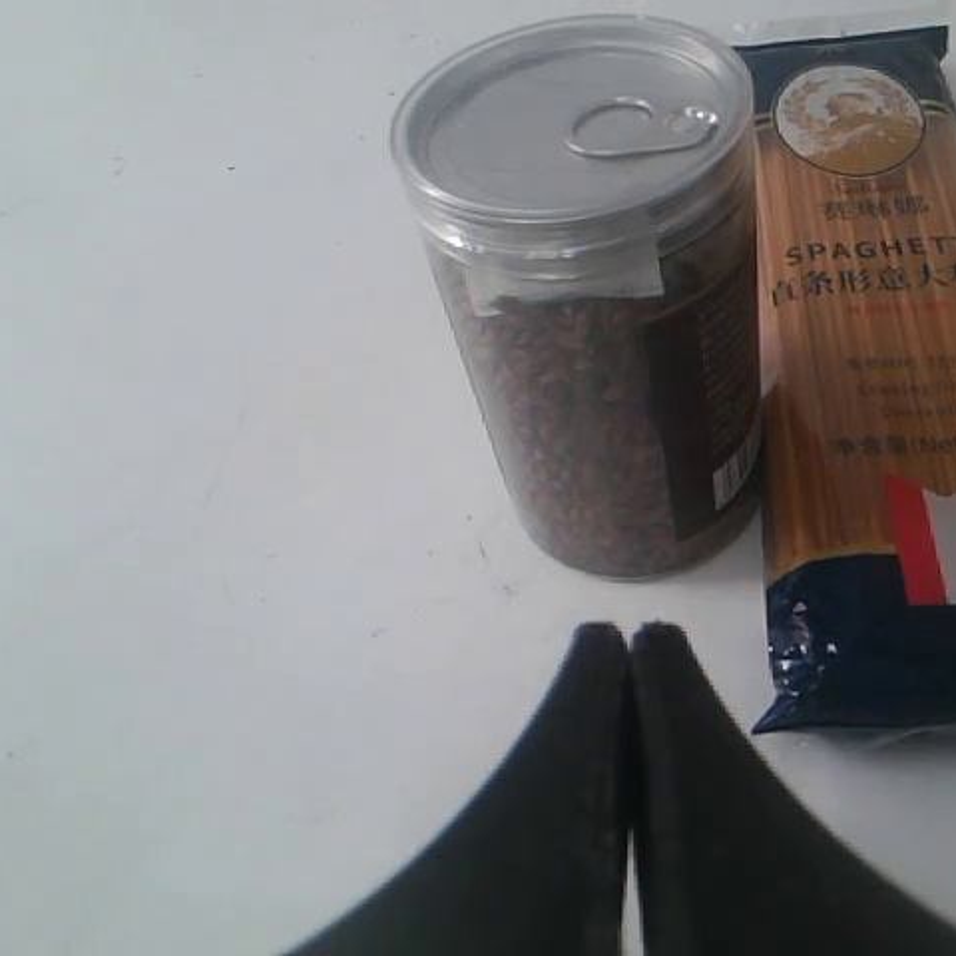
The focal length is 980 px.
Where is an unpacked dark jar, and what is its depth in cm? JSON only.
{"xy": [574, 154], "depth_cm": 19.2}
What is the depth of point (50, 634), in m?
0.28
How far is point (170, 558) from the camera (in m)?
0.29
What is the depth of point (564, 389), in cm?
21.0
